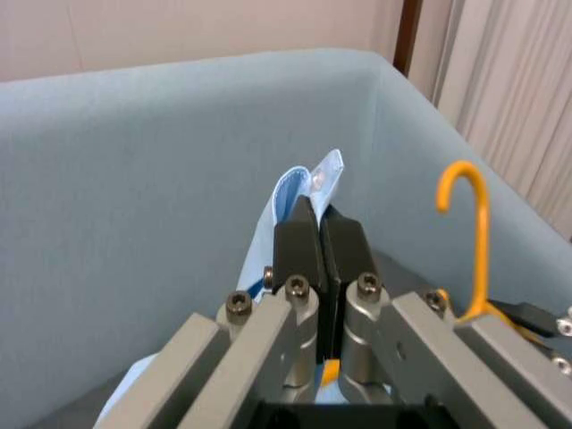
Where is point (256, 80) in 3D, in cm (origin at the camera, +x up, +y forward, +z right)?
(19.0, 54.3, -4.9)

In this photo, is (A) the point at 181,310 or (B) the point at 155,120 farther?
(A) the point at 181,310

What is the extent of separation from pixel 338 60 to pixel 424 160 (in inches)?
10.01

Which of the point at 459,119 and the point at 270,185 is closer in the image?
the point at 270,185

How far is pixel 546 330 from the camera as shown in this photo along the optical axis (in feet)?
0.864

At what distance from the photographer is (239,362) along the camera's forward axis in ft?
0.210

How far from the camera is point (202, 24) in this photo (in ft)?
1.901

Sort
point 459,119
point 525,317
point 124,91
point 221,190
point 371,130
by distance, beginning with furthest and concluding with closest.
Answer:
point 459,119, point 371,130, point 221,190, point 124,91, point 525,317

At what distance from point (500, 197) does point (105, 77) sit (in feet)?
2.281

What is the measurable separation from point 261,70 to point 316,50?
16.2cm

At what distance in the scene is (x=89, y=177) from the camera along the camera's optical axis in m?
0.418

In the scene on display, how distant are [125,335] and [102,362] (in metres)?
0.048

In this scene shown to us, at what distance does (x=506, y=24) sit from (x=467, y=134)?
0.862 ft

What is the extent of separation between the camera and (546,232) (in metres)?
0.491

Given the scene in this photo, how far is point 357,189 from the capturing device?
0.762 m

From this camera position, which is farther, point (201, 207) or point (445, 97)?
point (445, 97)

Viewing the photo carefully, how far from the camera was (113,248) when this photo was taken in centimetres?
46.1

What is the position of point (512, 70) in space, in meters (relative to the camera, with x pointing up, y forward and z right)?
(0.342, 0.896, 0.715)

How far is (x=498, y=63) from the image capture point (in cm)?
90.1

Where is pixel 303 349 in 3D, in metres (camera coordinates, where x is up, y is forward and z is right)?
(-0.030, 0.087, 0.006)

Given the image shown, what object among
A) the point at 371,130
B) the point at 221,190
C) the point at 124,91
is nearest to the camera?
the point at 124,91

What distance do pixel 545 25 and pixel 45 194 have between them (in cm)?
123.2

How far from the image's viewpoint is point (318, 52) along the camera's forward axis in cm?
64.2
